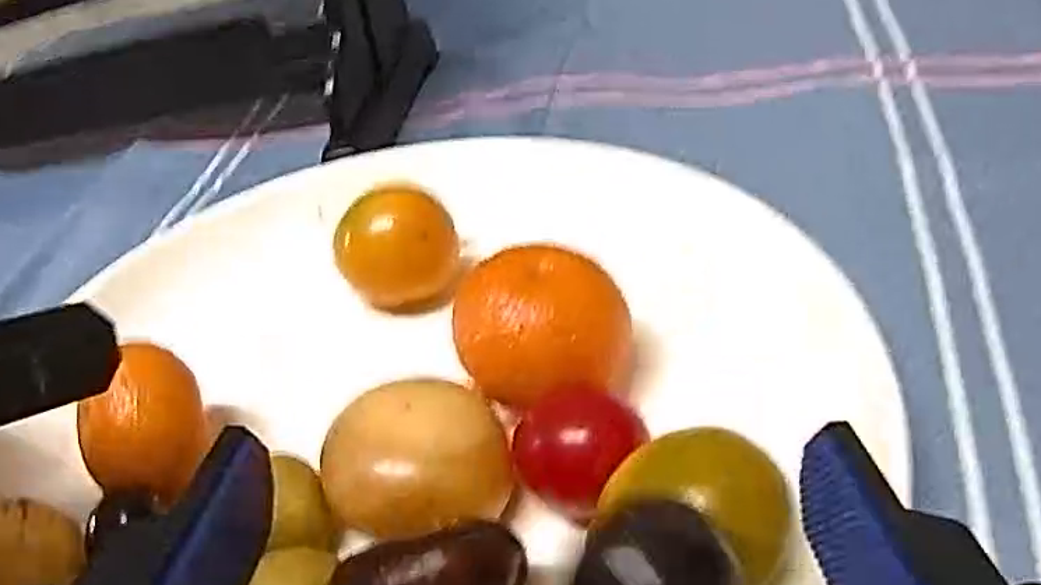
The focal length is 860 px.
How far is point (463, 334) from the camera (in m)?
0.212
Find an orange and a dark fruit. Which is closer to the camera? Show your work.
Orange: pixel (541, 319), depth ≈ 20.5 cm
Dark fruit: pixel (658, 578), depth ≈ 12.2 cm
Comparison: 12.2 < 20.5
Answer: dark fruit
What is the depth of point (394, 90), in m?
0.382
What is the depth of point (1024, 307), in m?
0.206
